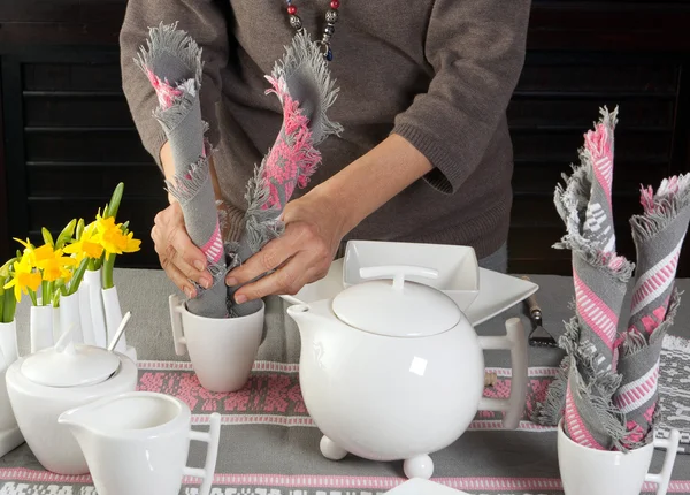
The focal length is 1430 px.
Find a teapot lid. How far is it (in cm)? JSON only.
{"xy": [397, 304], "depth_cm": 140.9}
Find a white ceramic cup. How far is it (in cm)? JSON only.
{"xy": [217, 345], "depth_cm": 156.2}
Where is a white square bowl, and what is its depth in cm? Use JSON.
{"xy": [421, 256], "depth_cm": 170.8}
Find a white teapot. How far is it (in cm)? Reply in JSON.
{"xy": [398, 370], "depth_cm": 136.6}
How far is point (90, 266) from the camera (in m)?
1.590
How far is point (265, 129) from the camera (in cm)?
200.2
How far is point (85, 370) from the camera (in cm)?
138.8
